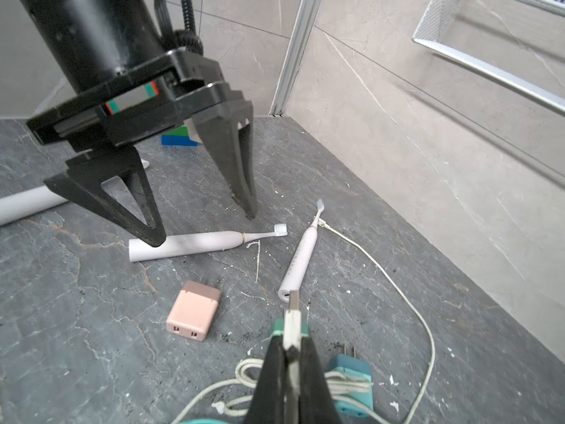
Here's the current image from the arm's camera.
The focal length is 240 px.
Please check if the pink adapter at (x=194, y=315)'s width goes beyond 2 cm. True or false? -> True
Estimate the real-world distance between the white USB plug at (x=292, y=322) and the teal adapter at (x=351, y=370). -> Approximately 22 cm
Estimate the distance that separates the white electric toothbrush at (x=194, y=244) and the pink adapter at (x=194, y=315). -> Approximately 9 cm
